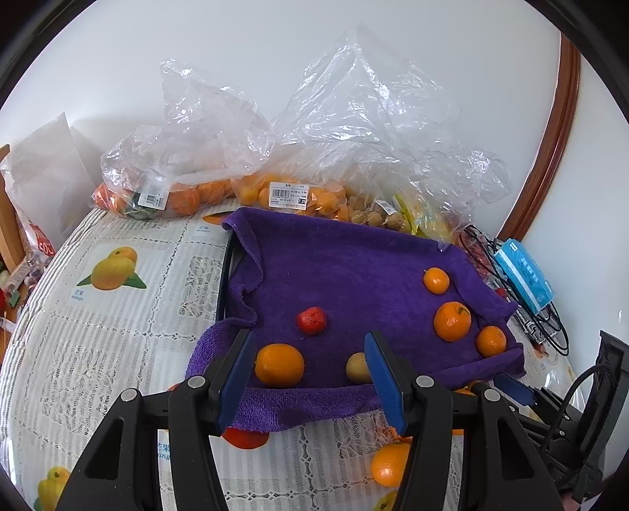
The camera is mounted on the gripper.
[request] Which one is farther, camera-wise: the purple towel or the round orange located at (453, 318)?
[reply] The purple towel
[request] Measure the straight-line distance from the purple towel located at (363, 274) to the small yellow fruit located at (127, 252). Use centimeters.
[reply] 27.4 centimeters
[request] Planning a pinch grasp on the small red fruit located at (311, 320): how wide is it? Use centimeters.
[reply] 2.4 centimeters
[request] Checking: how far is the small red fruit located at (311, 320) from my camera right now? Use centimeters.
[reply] 18.8 centimeters
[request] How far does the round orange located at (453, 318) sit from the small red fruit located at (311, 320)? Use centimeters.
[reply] 14.9 centimeters
